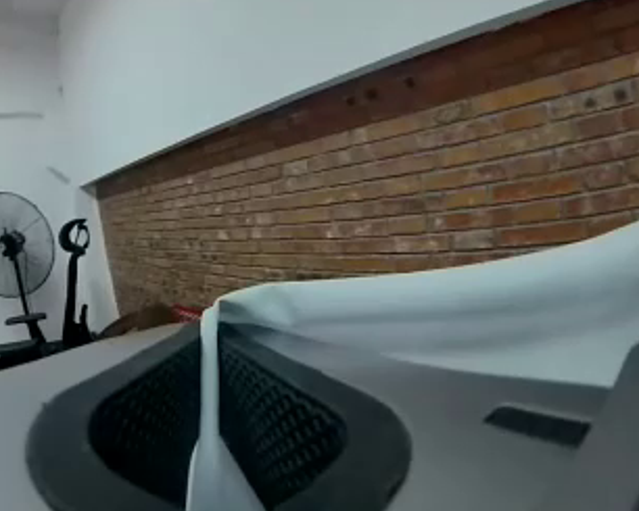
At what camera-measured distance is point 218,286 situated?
158.5cm

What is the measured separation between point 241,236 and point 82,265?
187.3cm

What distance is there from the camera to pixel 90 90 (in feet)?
5.199

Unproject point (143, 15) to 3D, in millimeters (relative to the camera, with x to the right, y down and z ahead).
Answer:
(-837, -1224, 1113)

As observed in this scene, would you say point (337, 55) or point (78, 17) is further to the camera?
point (78, 17)

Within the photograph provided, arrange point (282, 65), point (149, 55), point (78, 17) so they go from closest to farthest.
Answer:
point (282, 65) → point (149, 55) → point (78, 17)

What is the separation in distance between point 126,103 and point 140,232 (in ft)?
2.968

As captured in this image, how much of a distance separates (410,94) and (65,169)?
269.3 cm

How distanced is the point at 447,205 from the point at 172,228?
1421mm

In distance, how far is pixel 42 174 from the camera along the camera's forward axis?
1.875 m

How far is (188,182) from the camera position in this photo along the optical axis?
1.493 meters

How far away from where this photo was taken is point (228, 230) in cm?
143.2

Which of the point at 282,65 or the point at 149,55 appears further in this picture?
the point at 149,55

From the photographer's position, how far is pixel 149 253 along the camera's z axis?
1.907 metres

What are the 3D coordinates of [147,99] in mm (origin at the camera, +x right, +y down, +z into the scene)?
(-838, -777, 1271)

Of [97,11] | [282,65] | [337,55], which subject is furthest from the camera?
[97,11]

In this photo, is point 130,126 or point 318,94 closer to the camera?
point 318,94

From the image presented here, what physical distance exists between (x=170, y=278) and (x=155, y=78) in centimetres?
121.2

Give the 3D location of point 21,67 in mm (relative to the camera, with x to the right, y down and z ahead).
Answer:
(-2466, -1526, 1528)

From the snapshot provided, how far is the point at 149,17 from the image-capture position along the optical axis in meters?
1.098

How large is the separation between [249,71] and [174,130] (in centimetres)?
51.6

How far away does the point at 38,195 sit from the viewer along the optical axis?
1.870 m

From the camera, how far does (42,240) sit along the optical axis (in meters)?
1.742
